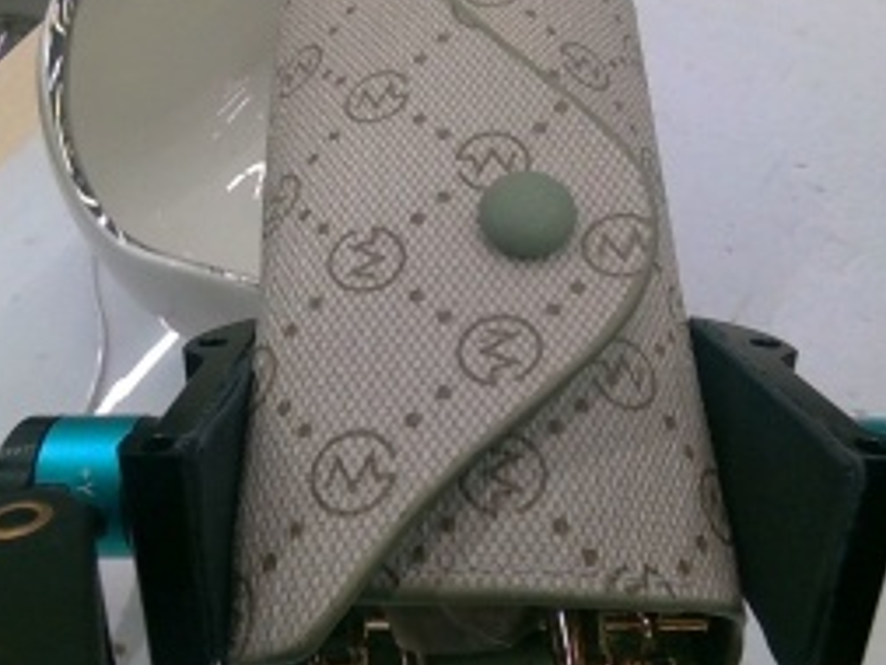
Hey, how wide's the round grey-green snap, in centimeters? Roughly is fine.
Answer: 1 centimeter
